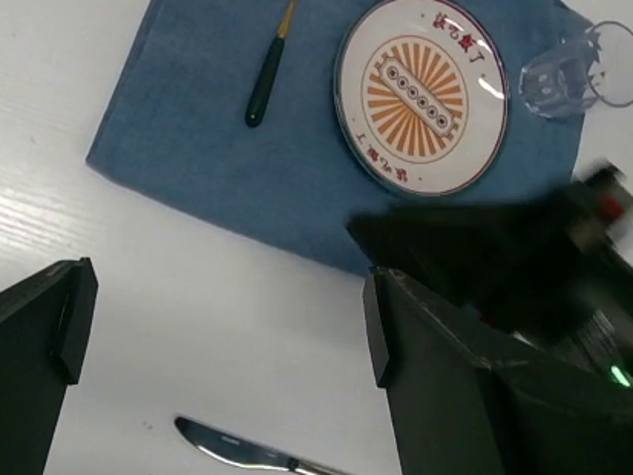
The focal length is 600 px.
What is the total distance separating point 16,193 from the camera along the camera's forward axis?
42.7 centimetres

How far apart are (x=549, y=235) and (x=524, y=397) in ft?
0.637

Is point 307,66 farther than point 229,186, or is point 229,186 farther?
point 307,66

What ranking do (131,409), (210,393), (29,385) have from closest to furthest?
1. (29,385)
2. (131,409)
3. (210,393)

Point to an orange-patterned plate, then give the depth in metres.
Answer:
[422,92], 0.591 metres

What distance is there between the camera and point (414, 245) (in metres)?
0.308

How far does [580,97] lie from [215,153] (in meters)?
0.379

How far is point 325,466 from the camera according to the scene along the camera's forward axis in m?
0.537

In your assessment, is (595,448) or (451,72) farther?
(451,72)

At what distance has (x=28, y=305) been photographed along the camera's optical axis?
0.111m

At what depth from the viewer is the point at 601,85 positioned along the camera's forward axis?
637 mm

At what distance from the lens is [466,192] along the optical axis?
0.609 meters

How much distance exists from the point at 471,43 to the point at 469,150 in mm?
108

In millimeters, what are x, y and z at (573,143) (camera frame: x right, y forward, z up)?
(278, 681, 103)

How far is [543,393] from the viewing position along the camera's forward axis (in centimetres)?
7.7

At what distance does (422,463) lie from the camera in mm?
115

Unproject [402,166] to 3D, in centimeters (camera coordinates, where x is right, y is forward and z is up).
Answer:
(7.9, 57.6, 6.7)

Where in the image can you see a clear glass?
(580,71)

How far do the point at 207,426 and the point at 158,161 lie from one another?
21.9 centimetres

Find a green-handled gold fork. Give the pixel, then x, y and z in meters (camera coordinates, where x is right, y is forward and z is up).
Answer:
[281, 39], at (-0.031, 0.521, 0.174)
